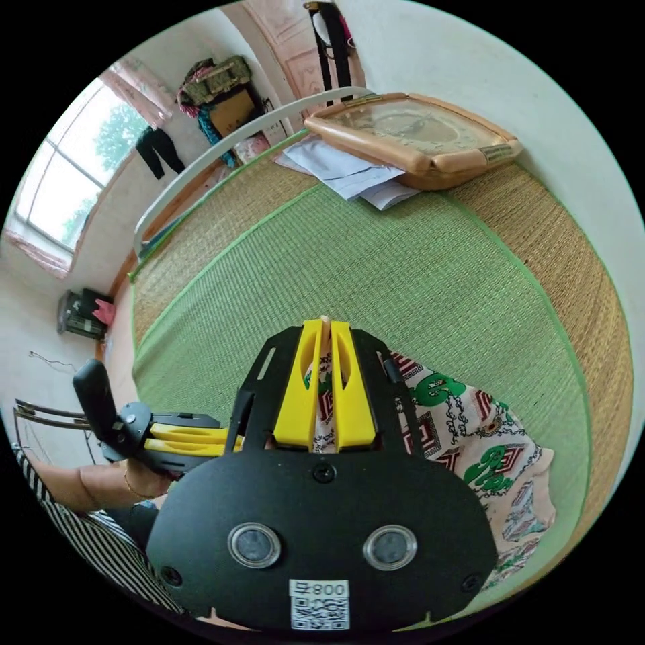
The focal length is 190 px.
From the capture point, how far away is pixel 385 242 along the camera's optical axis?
0.231 metres

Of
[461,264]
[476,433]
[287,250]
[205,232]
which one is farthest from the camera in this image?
[205,232]

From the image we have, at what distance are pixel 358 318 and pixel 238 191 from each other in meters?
0.431

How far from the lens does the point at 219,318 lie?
0.924 ft

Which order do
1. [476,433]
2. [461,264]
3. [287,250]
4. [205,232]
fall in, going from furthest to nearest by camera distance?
[205,232] > [287,250] > [461,264] > [476,433]

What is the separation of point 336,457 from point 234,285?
304 mm

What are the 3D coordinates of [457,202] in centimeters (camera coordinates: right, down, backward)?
(20.6, -19.6, -21.0)

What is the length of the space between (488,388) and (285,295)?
0.920 ft

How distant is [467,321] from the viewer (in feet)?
0.597

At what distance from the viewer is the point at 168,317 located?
0.325 m

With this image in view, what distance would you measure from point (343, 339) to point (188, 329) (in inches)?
12.95

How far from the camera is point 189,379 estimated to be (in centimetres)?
27.5

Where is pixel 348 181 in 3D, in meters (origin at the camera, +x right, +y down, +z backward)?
(0.037, -0.231, -0.243)

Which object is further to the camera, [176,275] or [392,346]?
[176,275]

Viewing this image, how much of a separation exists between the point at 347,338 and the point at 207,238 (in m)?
0.418

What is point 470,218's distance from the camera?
200 mm

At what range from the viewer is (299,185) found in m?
0.304

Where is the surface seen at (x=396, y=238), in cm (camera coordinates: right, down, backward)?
(9.7, -12.3, -22.8)

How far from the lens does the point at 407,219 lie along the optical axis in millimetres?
229

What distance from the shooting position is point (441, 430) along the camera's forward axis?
0.159 metres

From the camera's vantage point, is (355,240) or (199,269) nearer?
(355,240)

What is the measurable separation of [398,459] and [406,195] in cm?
31.2

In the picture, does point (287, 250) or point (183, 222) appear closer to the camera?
point (287, 250)
